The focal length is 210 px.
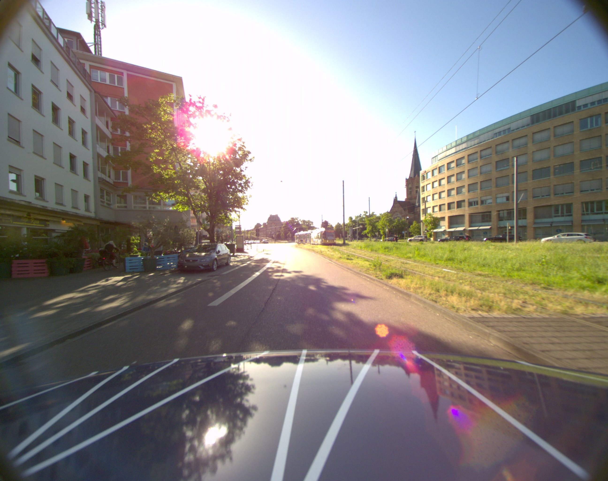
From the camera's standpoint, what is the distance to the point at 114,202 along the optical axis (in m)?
24.8

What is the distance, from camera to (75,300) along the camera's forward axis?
21.4ft

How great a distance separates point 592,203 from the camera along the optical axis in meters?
39.1

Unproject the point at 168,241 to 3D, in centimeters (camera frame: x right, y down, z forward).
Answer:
(-727, -7, 1139)

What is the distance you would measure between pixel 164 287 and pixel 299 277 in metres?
5.03

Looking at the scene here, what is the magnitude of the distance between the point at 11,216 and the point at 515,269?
958 inches

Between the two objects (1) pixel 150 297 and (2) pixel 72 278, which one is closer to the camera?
(1) pixel 150 297

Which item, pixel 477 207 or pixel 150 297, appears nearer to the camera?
pixel 150 297

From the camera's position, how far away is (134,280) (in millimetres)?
9329

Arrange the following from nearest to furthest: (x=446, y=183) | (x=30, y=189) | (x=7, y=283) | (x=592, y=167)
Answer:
(x=7, y=283) → (x=30, y=189) → (x=592, y=167) → (x=446, y=183)

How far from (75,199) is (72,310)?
62.0 feet

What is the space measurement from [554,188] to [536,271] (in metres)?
49.3

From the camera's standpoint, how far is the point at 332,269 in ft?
35.3

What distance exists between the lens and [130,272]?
11339 millimetres

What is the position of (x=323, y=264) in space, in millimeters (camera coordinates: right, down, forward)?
(1080, 1300, 12928)

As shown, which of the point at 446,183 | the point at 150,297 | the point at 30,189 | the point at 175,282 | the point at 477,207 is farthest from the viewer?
the point at 446,183

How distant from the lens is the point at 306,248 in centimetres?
3030

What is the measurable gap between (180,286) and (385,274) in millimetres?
7664

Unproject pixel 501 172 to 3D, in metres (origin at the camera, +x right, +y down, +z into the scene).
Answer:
(41.60, -14.79, 45.16)

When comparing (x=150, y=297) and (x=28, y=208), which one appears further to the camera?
(x=28, y=208)

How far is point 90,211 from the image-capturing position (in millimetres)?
20060

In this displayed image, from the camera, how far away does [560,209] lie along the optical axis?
42.0 metres

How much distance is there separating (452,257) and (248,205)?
19.0 meters
